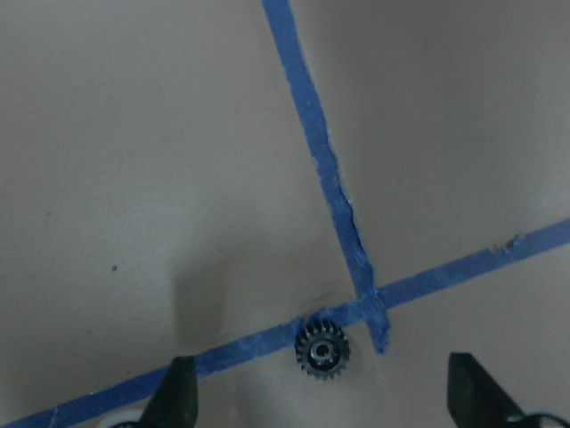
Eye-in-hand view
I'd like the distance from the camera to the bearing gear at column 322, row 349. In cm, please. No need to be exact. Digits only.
17
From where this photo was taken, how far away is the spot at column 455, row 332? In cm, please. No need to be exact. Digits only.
18
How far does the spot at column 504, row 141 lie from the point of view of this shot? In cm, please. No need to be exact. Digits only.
17
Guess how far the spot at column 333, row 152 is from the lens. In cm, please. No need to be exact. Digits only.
17
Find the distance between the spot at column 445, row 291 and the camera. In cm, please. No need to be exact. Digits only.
18
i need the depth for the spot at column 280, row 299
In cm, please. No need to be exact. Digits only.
17
